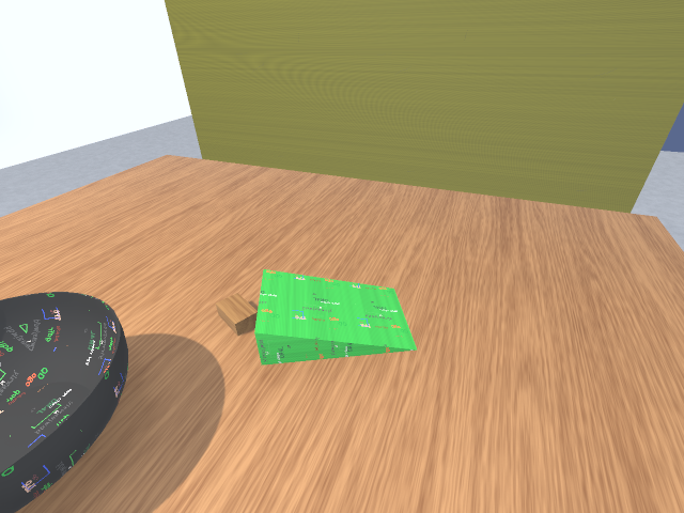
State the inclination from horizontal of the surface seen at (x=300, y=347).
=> 90 deg
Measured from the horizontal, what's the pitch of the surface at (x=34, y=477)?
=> 80 deg
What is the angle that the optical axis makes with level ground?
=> 33 deg
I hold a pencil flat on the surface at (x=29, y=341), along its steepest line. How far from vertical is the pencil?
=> 33 deg
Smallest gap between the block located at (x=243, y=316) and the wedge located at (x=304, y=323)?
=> 6 millimeters
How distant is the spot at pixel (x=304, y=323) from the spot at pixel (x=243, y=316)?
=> 68 millimeters
